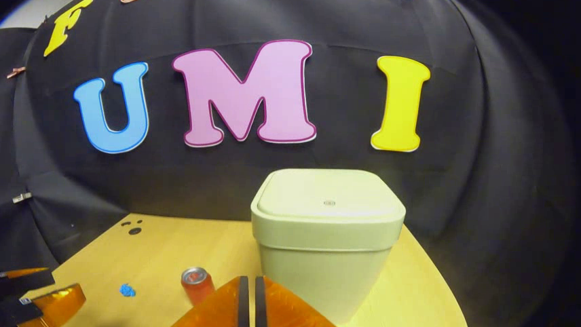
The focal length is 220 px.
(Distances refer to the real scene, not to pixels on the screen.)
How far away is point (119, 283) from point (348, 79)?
83.4 centimetres

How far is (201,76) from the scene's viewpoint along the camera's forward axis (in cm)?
47.3

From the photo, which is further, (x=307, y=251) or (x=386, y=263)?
(x=386, y=263)

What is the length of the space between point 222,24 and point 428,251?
3.648 ft

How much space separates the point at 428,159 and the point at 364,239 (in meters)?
0.501

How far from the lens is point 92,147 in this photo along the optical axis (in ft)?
1.716

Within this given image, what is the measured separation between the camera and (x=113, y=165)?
0.574 meters

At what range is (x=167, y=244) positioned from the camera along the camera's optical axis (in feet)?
1.847

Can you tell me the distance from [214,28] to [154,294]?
0.756 metres

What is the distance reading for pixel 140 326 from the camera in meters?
0.241

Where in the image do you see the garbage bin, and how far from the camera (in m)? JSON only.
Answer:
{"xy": [328, 242], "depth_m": 0.229}

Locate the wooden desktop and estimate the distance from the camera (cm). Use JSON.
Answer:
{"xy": [167, 255], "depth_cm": 51.1}

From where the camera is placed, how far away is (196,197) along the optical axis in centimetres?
64.8

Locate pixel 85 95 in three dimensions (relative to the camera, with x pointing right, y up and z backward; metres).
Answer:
(-0.601, 0.272, -0.419)

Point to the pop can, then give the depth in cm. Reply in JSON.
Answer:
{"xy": [197, 283], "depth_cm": 30.8}

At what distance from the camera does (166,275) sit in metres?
0.427

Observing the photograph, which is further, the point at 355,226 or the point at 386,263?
the point at 386,263

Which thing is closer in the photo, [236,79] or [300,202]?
[300,202]

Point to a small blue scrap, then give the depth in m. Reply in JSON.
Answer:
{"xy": [127, 289], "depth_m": 0.331}

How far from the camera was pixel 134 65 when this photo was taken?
1.415 feet

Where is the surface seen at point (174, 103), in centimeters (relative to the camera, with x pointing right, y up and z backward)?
(-29.7, 19.1, -50.4)
